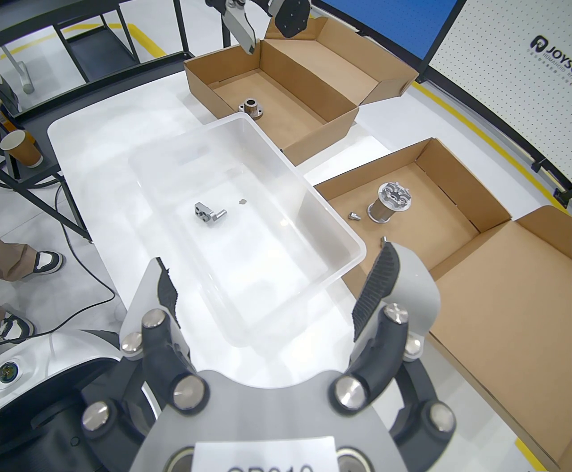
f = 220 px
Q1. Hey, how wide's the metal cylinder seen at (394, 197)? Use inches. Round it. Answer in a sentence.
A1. The true width of the metal cylinder seen at (394, 197) is 2 in.

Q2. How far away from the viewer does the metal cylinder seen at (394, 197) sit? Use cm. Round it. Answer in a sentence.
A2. From the lens, the metal cylinder seen at (394, 197) is about 35 cm away.

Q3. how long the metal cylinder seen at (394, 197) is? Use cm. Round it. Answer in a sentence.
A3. The true length of the metal cylinder seen at (394, 197), not its pixel size, is 8 cm.

